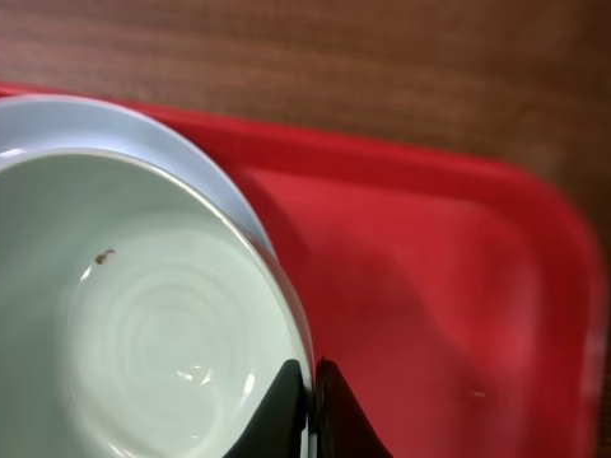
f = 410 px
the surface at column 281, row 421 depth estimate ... 64 mm.
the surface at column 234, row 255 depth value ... 132 mm.
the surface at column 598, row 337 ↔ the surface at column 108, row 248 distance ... 175 mm.
